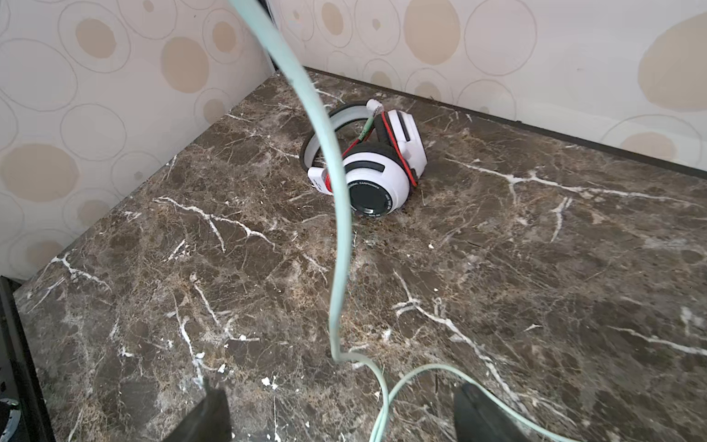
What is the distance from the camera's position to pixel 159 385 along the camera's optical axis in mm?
375

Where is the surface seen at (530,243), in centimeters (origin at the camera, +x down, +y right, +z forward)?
(2.6, 21.1, 37.7)

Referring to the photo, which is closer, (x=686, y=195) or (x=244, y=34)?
(x=686, y=195)

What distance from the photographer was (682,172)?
38.9cm

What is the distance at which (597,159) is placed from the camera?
0.424 m

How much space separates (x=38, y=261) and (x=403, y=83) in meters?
0.798

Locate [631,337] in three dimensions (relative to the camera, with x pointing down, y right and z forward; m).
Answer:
(0.105, 0.266, 0.303)

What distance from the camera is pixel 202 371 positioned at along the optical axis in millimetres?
373

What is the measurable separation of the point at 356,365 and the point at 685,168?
0.466 metres

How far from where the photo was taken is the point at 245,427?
0.328 m

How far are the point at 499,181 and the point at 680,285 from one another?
0.673ft

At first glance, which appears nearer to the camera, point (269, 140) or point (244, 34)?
point (269, 140)

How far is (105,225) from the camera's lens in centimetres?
57.5

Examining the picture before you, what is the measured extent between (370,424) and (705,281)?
359 millimetres

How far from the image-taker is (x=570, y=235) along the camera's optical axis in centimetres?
37.2

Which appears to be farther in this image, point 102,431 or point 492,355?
point 102,431

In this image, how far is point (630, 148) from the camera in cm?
44.0
